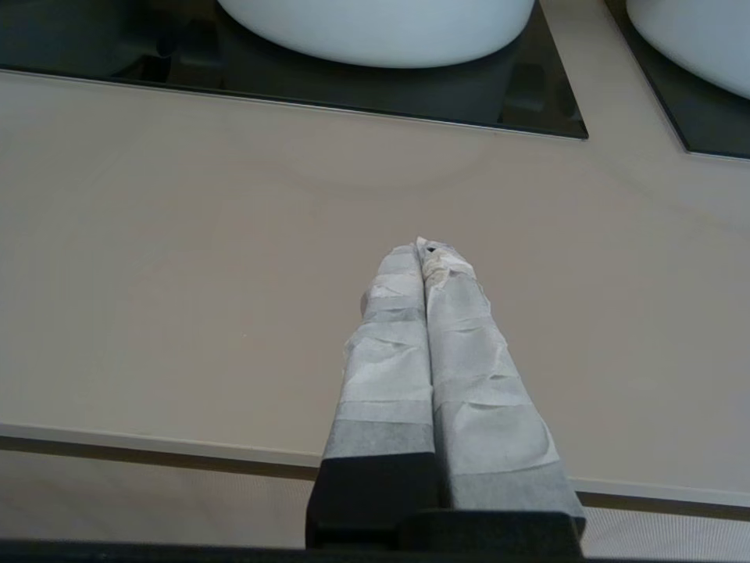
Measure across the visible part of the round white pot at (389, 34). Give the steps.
Real size ≈ 24.1 cm
Edges: (257, 34), (519, 34)
Size in the image = 519 - 257 = 262 px
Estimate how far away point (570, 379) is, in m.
0.273
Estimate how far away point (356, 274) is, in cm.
30.7
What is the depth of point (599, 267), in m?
0.325
